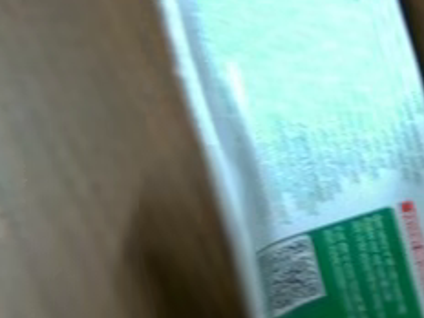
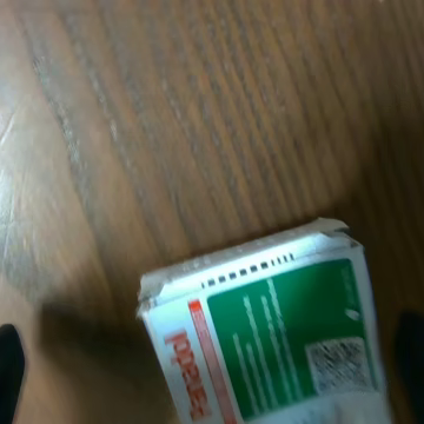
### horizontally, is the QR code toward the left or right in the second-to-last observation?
right

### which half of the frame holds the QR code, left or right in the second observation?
right

